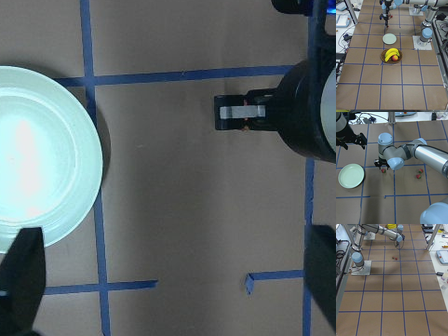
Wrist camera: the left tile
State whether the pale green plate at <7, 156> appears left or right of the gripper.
left

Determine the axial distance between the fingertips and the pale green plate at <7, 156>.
29.8 centimeters

